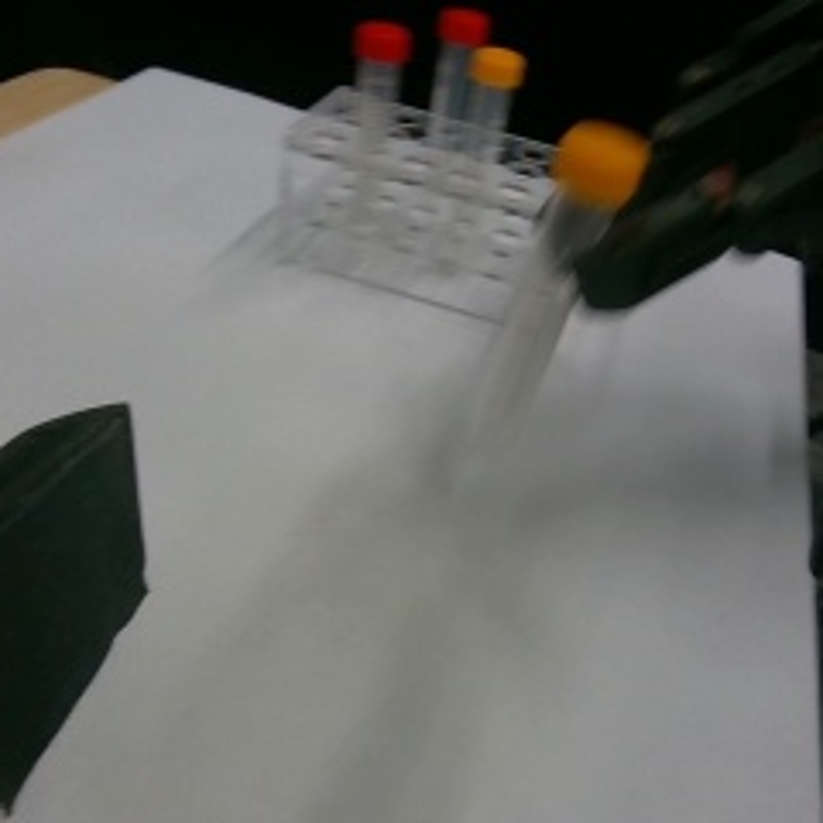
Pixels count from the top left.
[request] Would the orange cap @ (601, 159) go between two walls 1.5 inches apart? Return a boolean.
[reply] True
